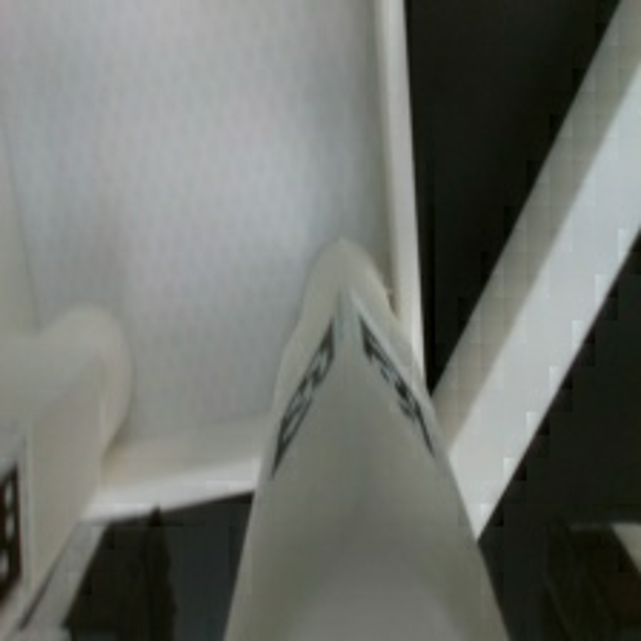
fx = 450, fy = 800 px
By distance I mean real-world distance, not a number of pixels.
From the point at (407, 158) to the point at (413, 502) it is 9.5 cm.
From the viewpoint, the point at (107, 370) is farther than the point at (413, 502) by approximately 10.4 cm.
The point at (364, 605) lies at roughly 5.6 cm from the camera.
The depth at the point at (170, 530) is 19.6 cm.
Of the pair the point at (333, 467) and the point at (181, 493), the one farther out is the point at (181, 493).
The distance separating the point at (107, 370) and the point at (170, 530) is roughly 4.9 cm.
